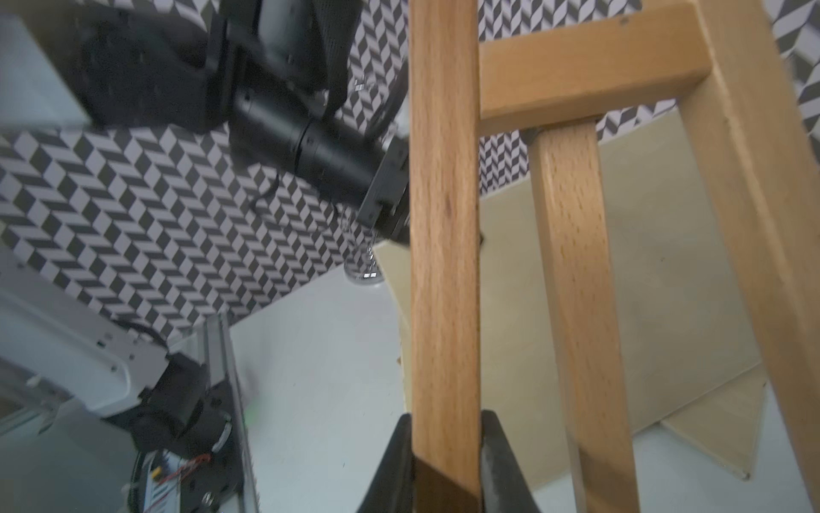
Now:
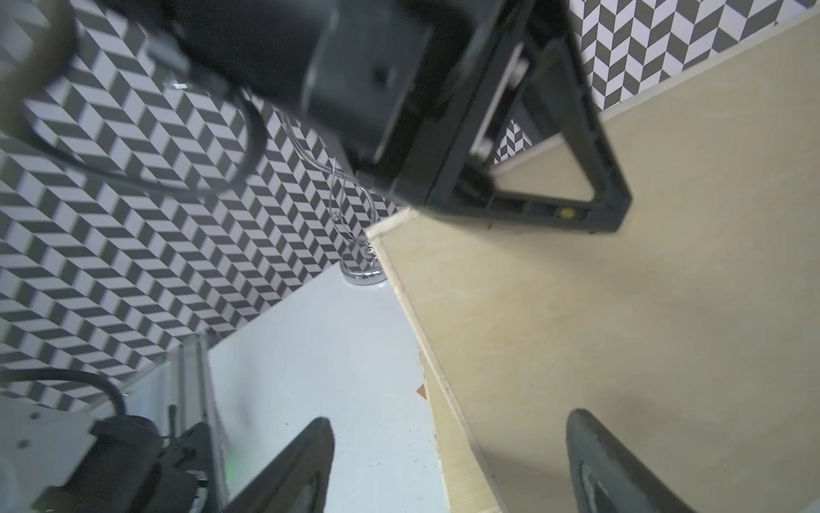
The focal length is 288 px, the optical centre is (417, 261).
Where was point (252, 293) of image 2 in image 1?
[267, 284]
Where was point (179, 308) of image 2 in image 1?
[208, 291]
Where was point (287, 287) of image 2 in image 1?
[296, 283]
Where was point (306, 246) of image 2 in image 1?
[316, 250]
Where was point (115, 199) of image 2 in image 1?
[176, 200]
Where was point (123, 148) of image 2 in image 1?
[186, 162]
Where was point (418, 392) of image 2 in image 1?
[396, 369]
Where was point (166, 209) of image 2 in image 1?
[212, 211]
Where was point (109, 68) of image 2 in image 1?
hidden
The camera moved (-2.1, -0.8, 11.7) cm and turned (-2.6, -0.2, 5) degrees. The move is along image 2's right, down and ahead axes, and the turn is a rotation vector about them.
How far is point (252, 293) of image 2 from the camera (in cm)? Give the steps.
In image 1: (267, 284)
Lens distortion: small
Without the rotation = (267, 284) rotated by (2.6, 0.2, -5) degrees = (271, 284)
Shift in x = 271 − 252 = 19 px
Pixels from centre = 271 − 417 = -146 px
Depth = (focal length × move right − pixels from centre × move ahead) / shift = (288 × (-2.1) − (-146) × 11.7) / 19 = (-604.8 − (-1708.2)) / 19 = 1103.4 / 19 = 58.1 cm
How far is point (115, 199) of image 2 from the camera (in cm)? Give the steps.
In image 1: (176, 200)
Lens distortion: small
Without the rotation = (176, 200) rotated by (2.6, 0.2, -5) degrees = (171, 208)
Shift in x = 171 − 115 = 56 px
Pixels from centre = 171 − 417 = -246 px
Depth = (focal length × move right − pixels from centre × move ahead) / shift = (288 × (-2.1) − (-246) × 11.7) / 56 = (-604.8 − (-2878.2)) / 56 = 2273.4 / 56 = 40.6 cm
